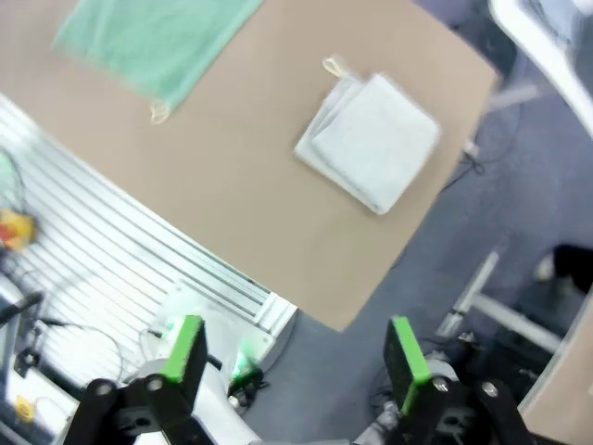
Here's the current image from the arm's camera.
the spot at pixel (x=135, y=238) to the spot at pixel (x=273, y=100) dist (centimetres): 39.6
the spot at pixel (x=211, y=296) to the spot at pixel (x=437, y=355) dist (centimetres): 136.5
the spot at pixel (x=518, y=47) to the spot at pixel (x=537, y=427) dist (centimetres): 190.9
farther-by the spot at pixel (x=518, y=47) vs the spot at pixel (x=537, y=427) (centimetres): 57.3
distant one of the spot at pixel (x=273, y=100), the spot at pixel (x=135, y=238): spot at pixel (x=135, y=238)
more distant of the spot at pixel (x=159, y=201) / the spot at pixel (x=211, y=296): spot at pixel (x=211, y=296)
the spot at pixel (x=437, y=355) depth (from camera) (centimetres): 156.1
